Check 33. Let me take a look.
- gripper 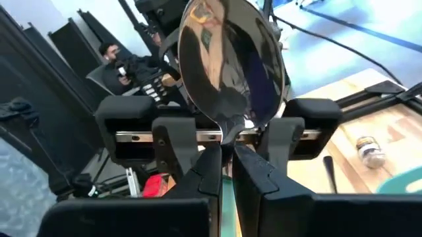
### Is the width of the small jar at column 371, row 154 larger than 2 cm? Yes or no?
Yes.

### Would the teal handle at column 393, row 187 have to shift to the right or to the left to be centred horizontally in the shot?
Left.

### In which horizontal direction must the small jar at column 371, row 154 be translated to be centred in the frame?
Left.

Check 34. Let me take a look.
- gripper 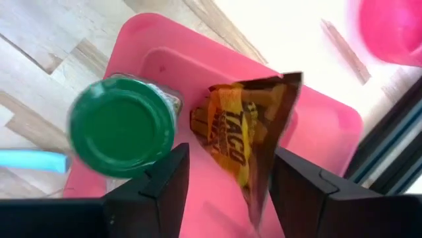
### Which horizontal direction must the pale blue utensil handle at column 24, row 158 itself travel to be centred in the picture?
Right.

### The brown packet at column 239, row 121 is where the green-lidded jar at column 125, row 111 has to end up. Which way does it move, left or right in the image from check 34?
Right.

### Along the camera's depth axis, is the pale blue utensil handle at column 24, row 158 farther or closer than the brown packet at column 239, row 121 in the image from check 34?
Farther.

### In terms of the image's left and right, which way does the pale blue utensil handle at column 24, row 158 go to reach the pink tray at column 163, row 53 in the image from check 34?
Right.

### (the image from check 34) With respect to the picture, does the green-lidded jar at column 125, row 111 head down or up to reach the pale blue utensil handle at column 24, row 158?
Down.

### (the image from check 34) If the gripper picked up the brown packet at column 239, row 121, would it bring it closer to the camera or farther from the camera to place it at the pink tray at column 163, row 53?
Farther.

